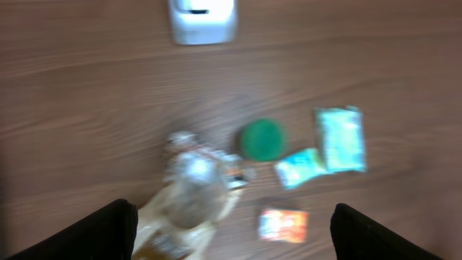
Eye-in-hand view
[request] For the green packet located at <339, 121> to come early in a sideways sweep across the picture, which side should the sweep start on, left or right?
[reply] Right.
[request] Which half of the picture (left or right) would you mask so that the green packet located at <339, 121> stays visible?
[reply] Left.
